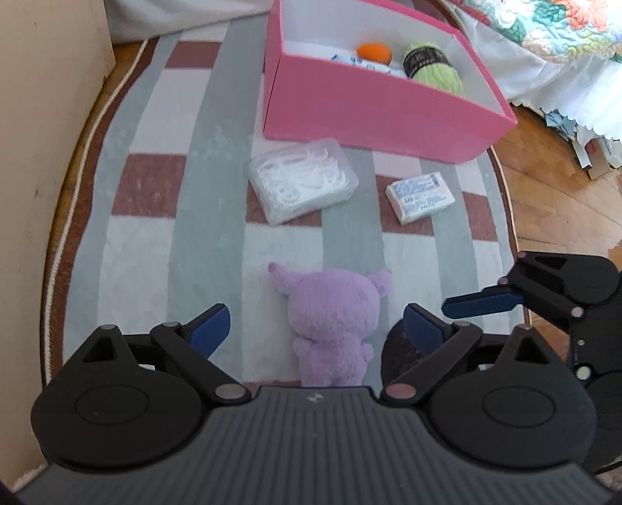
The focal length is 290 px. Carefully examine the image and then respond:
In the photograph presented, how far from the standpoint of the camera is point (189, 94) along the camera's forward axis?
28.0 cm

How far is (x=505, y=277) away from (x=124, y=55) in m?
0.50

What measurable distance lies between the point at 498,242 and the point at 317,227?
0.26 metres

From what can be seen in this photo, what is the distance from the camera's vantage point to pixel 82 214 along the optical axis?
0.21 metres

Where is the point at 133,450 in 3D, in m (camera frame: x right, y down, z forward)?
(-0.033, 0.038, 0.034)

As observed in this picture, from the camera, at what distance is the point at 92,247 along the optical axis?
0.668ft

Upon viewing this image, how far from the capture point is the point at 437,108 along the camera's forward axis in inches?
9.75

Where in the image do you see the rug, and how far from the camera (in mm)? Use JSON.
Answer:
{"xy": [163, 248], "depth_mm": 223}

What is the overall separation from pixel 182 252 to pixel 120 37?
0.35 meters

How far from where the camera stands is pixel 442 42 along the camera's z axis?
34.9 cm

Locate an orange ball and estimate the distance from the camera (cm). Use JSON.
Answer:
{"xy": [374, 53], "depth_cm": 35.1}

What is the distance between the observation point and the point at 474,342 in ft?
0.26

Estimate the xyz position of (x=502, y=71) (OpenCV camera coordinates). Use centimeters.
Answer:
(35.2, -31.4, 38.7)

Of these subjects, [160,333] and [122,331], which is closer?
[160,333]

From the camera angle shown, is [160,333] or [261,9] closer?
[160,333]

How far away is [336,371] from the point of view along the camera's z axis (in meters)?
0.20

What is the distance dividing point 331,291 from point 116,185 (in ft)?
0.72

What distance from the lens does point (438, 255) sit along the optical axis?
0.981ft

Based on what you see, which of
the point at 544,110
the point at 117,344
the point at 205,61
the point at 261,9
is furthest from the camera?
the point at 544,110
